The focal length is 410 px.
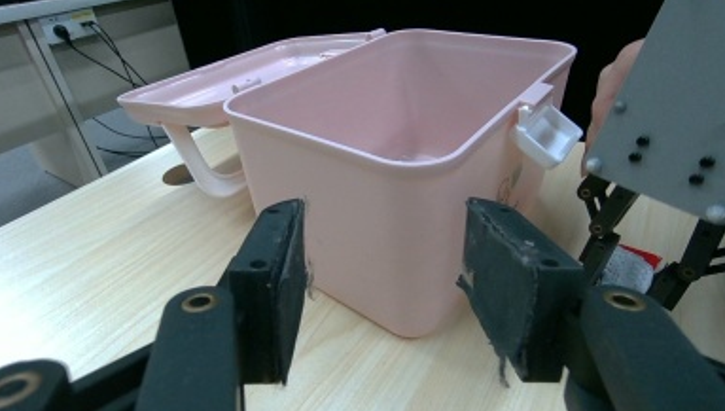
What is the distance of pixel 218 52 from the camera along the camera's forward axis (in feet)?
4.473

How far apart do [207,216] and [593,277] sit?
1.008 ft

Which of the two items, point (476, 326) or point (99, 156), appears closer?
point (476, 326)

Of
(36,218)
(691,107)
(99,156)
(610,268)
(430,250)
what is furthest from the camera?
(99,156)

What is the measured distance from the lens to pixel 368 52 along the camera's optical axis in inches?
13.70

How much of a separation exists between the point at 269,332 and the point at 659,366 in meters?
0.059

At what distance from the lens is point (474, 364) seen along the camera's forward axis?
0.239 meters

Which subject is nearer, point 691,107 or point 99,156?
point 691,107

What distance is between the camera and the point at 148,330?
0.876 ft

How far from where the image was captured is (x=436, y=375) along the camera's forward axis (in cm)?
23.4

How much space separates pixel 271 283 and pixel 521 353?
0.156 ft

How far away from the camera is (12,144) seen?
125.3 centimetres

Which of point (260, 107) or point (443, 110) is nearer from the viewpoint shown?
point (260, 107)

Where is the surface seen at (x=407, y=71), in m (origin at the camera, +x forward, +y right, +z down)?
(0.391, 0.043, -0.128)

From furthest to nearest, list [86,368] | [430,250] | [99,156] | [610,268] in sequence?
[99,156] > [610,268] > [86,368] > [430,250]

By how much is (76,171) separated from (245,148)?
1621 millimetres

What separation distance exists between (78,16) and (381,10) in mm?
983

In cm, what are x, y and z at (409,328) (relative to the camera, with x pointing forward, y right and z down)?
(24.6, 2.8, 7.3)

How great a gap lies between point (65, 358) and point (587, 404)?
0.297 meters

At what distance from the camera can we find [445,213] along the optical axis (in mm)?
200

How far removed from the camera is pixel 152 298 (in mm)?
291

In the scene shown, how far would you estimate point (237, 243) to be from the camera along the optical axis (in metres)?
0.337

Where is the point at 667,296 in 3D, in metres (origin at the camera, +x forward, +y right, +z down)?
(0.230, 0.168, 0.050)
